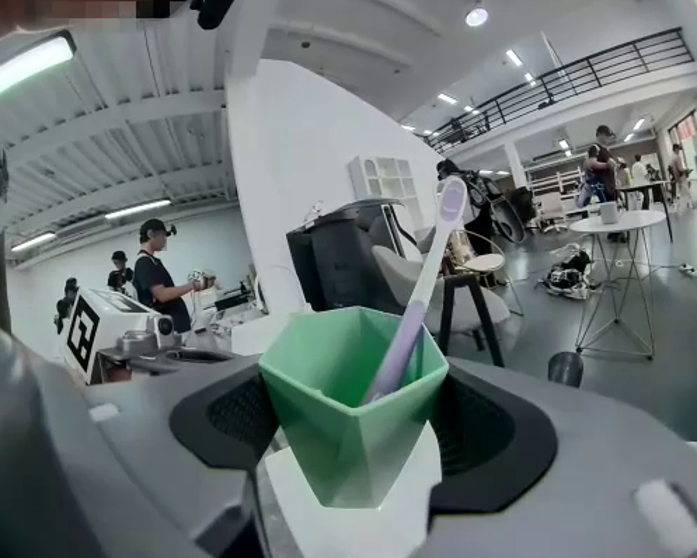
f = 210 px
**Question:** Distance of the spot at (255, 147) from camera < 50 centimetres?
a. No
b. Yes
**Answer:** a

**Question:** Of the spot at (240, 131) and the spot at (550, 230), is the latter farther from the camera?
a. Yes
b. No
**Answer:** a

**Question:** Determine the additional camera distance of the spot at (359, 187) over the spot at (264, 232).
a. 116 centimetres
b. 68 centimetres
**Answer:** a

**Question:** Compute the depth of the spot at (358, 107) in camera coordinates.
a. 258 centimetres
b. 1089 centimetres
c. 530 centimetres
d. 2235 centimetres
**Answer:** a

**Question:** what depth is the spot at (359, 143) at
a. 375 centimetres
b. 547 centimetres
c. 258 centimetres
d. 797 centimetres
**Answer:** c

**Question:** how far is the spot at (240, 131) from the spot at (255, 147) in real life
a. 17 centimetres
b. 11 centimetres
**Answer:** a

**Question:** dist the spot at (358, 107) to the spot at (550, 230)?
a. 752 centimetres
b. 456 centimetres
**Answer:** b

